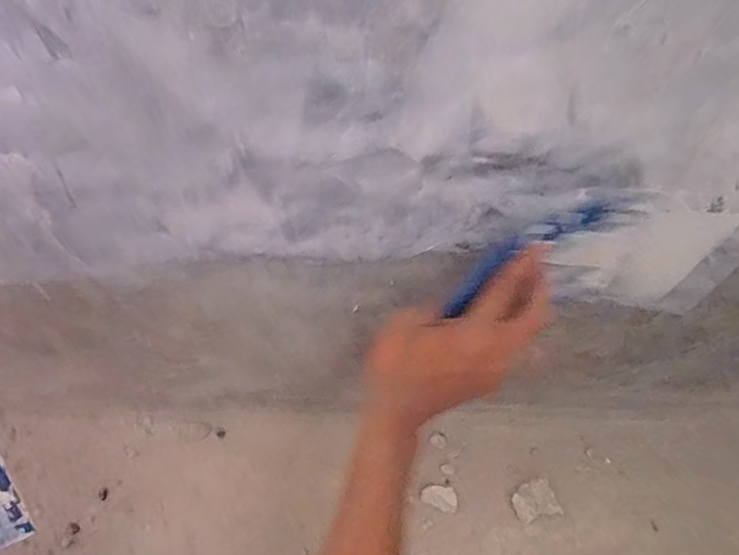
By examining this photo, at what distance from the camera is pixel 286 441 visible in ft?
1.848

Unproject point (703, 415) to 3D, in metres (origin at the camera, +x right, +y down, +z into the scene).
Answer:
(0.363, 0.151, 0.551)

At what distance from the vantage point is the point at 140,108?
0.953 feet

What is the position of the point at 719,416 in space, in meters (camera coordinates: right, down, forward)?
(0.374, 0.150, 0.542)

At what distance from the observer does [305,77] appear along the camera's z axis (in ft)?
0.898

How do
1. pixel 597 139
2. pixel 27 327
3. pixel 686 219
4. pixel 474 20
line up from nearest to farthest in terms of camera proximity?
pixel 474 20 → pixel 597 139 → pixel 686 219 → pixel 27 327

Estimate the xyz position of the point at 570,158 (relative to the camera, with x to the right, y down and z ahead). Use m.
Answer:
(0.119, -0.069, 0.306)

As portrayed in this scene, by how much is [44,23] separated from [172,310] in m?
0.235

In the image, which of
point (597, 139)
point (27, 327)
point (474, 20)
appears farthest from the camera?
point (27, 327)

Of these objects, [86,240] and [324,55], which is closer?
[324,55]

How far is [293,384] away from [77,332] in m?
0.211

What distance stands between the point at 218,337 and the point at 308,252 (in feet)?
0.482

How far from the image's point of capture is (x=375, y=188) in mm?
328

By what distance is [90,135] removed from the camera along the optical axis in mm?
305

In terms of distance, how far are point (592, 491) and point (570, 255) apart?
0.982ft

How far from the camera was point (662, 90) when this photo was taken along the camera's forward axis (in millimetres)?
276

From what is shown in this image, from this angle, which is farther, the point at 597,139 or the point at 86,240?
the point at 86,240

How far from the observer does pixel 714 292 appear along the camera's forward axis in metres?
0.391

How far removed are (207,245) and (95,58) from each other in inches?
5.40

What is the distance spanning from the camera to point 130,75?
0.906 feet

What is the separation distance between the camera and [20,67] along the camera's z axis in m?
0.276

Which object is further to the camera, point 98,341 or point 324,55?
point 98,341

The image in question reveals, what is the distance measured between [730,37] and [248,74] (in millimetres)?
240
